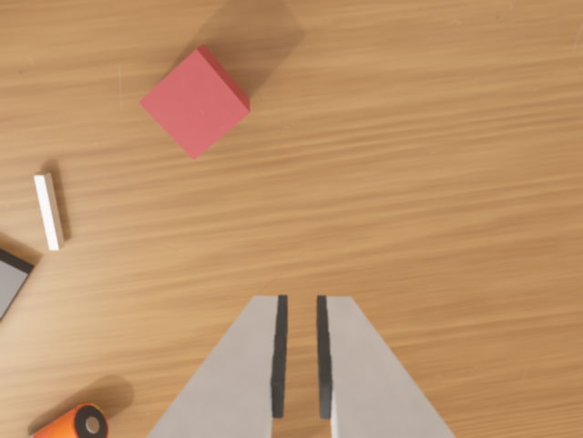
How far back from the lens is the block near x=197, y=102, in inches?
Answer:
6.6in.
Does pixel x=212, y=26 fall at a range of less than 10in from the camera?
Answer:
Yes.
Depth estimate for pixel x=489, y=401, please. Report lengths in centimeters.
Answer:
28.9cm.
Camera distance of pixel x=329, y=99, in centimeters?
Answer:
19.9cm.
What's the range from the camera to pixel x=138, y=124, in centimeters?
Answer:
19.7cm.
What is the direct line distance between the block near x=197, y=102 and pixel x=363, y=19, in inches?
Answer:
3.1in.
